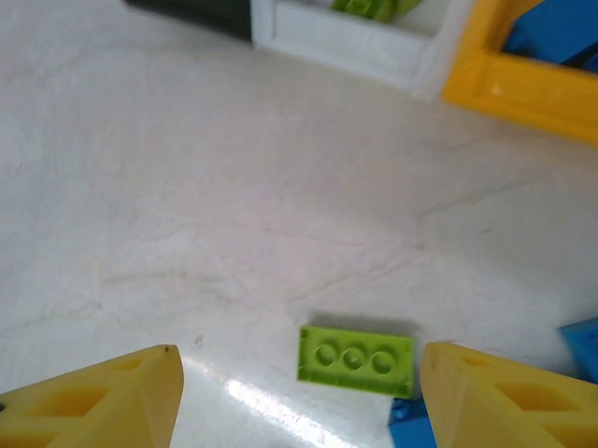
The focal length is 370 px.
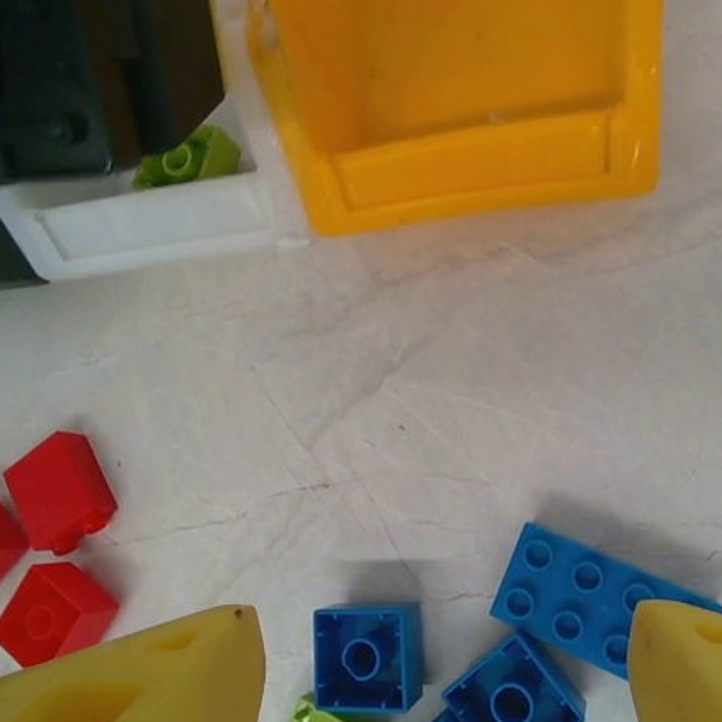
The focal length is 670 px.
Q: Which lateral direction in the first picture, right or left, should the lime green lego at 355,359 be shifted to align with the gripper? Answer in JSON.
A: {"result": "left"}
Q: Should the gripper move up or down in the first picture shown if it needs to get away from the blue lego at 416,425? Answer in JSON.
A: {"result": "up"}
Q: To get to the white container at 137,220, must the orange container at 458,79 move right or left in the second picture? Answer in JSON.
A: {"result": "left"}
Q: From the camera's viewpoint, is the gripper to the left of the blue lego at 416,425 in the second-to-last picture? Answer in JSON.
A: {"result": true}
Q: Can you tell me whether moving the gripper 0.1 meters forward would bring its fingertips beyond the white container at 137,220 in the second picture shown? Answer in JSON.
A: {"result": false}
